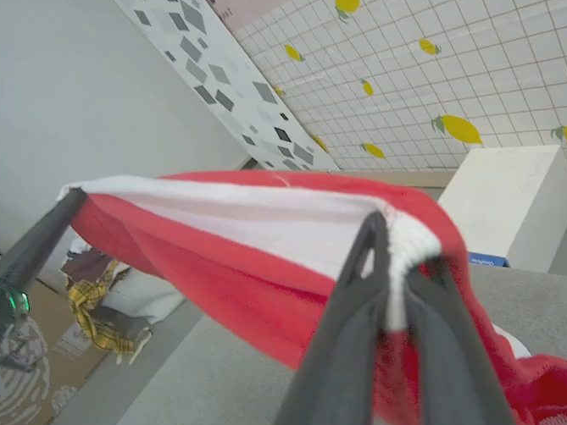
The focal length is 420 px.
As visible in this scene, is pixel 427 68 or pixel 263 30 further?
pixel 263 30

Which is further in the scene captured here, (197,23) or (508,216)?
(197,23)

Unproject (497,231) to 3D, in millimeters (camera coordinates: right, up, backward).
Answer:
(352, -35, -641)

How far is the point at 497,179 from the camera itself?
721 mm

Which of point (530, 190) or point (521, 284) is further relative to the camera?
point (530, 190)

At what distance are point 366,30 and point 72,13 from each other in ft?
4.025

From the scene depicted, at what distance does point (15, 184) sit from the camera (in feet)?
5.351

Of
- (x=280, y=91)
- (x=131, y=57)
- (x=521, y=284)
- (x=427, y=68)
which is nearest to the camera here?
(x=521, y=284)

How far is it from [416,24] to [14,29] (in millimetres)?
1387

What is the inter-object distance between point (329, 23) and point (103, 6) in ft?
3.670

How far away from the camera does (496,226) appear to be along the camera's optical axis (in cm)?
65.0

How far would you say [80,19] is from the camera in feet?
5.245

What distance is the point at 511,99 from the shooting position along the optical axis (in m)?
0.674

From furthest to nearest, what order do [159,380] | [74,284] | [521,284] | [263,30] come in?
1. [74,284]
2. [263,30]
3. [159,380]
4. [521,284]

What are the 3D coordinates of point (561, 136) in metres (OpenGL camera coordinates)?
(0.493, 0.133, -0.654)

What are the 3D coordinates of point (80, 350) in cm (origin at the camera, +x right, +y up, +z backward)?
(-67.2, -46.9, -163.6)

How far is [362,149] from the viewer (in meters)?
1.134

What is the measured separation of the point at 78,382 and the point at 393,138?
1379mm

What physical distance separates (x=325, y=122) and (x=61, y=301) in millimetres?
1077

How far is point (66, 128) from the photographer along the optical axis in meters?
1.675

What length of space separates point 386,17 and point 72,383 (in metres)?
1.573

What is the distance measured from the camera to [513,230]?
62.0cm

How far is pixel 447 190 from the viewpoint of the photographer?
2.625ft
